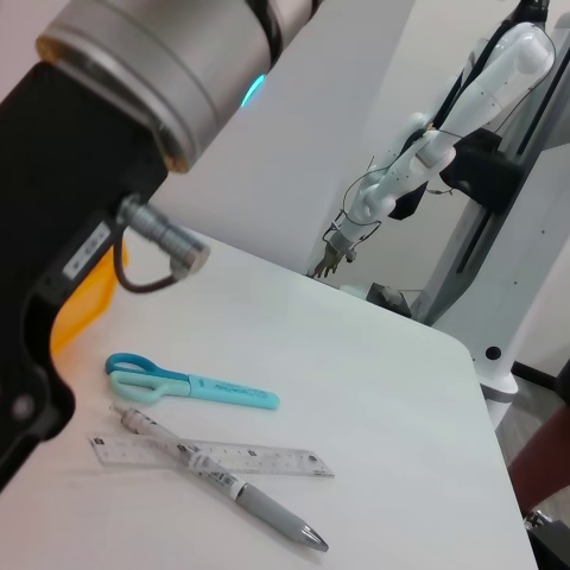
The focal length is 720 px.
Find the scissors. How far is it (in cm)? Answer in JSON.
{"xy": [139, 380], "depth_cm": 47.2}
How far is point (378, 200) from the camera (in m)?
2.025
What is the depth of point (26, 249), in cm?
20.5
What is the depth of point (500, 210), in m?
2.042
